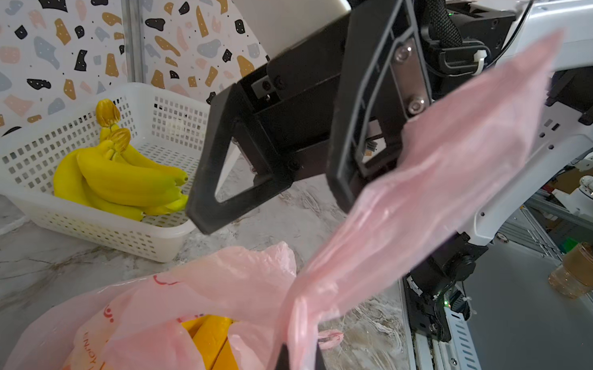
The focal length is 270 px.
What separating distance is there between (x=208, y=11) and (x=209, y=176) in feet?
2.16

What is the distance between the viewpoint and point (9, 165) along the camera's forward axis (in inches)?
13.73

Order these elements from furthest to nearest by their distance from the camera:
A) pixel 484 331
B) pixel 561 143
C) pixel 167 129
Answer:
pixel 167 129 > pixel 484 331 > pixel 561 143

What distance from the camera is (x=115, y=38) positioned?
653 mm

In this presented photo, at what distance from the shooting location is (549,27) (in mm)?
230

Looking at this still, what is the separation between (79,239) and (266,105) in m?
0.39

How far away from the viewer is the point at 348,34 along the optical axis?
0.360 ft

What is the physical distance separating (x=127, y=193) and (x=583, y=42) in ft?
1.72

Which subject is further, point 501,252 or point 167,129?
point 501,252

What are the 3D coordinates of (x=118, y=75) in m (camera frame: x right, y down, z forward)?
(-0.439, -0.251, 0.690)

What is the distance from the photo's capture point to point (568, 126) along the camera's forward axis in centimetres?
32.0

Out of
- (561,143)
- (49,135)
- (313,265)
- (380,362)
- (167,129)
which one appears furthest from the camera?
(167,129)

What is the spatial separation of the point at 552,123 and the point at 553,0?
0.527 ft

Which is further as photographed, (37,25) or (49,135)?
(37,25)

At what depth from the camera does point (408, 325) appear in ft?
1.44

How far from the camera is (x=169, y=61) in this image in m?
0.71

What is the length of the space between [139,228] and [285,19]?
27.4 cm

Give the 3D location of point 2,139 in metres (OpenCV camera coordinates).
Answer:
(-0.365, -0.053, 0.347)

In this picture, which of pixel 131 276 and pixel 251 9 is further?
pixel 131 276

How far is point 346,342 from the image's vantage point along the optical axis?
1.267ft

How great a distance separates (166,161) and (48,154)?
0.19 m

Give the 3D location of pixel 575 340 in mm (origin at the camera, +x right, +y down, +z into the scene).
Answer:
(577, 302, 528)

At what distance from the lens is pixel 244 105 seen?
158mm
